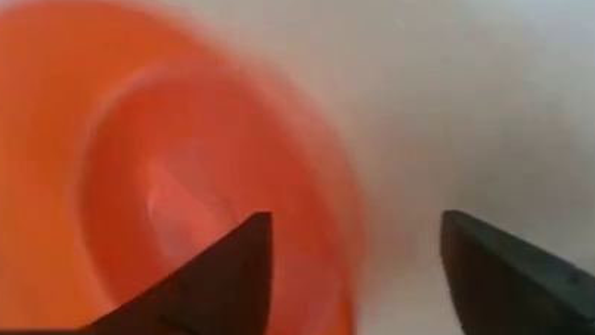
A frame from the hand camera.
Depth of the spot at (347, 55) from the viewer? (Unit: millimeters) about 114mm
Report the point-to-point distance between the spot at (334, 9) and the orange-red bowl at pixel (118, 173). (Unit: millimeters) about 80mm
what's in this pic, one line A blurry close-up of a rounded, hollow-looking orange-red object against a pale grey background, with two dark gripper fingers at the bottom.
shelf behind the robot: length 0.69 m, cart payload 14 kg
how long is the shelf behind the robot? 0.69 m
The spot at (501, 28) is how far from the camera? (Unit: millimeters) about 101mm
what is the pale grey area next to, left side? the curved rim of an orange-red object
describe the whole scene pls A rounded orange-red object, possibly a bowl or cup, fills the left side of the frame with its curved rim visible. The right side is a plain, pale grey surface. Two dark, blurry gripper fingers come in from the bottom, one overlapping the orange-red object and the other over the grey.
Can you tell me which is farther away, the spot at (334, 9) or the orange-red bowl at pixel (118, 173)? the orange-red bowl at pixel (118, 173)
